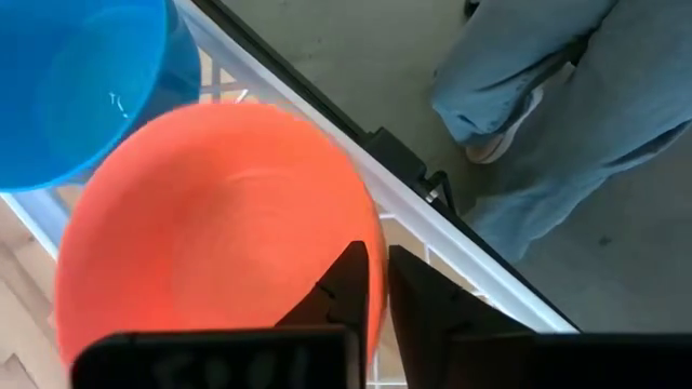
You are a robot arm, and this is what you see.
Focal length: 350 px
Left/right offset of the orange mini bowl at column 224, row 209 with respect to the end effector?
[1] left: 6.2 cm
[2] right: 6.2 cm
1
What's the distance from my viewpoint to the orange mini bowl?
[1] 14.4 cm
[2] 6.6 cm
1
